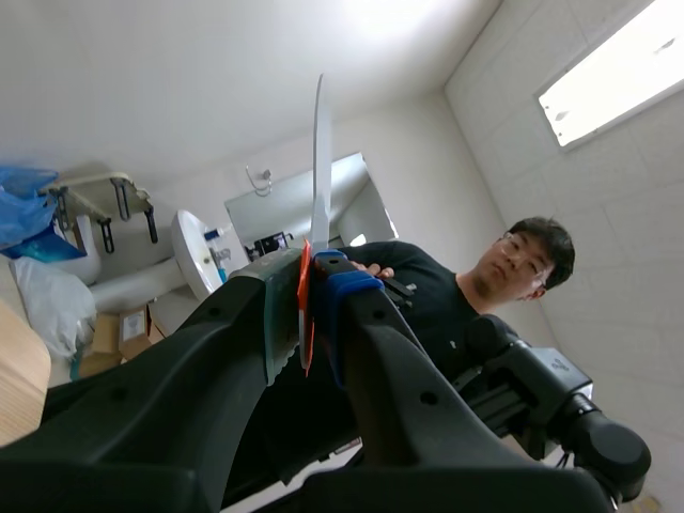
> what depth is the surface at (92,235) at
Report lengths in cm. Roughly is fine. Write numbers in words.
Two hundred sixteen centimetres
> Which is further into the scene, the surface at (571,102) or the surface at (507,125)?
The surface at (507,125)
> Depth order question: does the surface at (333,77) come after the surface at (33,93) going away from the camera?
Yes
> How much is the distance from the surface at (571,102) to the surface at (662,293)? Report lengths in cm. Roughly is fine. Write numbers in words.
Eighty-six centimetres
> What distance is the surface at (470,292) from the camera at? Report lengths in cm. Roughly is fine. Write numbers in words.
One hundred twelve centimetres
